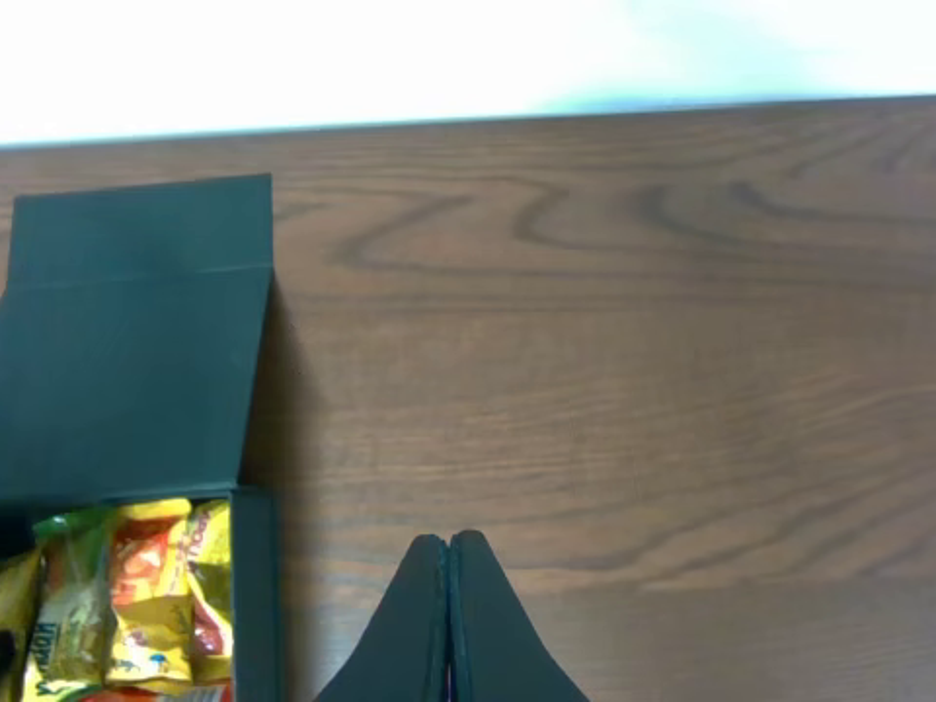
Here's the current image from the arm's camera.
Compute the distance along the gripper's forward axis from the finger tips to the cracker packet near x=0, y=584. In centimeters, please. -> Still 20.3 cm.
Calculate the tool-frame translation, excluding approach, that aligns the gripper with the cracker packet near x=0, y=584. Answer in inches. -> The gripper should go 10.2 in to the left and 8.2 in down.
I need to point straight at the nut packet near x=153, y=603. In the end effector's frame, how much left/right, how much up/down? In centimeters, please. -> In the end effector's frame, pointing the fingers straight at the nut packet near x=153, y=603 calls for a shift of 17.0 cm to the left and 22.0 cm down.
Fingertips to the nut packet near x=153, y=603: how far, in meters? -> 0.343 m from the fingertips.
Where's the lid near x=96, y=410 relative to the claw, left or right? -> The answer is left.
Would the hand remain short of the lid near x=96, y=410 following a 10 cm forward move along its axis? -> Yes
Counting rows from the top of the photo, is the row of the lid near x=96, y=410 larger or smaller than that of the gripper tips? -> The row number is smaller for the lid near x=96, y=410.
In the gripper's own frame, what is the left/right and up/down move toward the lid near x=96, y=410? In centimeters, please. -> In gripper coordinates, pointing the fingers straight at the lid near x=96, y=410 calls for a shift of 21.2 cm to the left and 12.5 cm down.
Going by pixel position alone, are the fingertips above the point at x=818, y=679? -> Yes.
